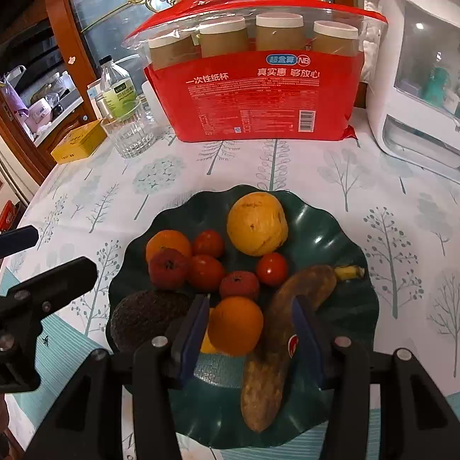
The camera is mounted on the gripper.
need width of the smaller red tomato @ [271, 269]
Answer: 0.027 meters wide.
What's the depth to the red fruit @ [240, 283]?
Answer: It's 0.163 meters away.
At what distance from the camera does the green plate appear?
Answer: 0.136 meters, roughly.
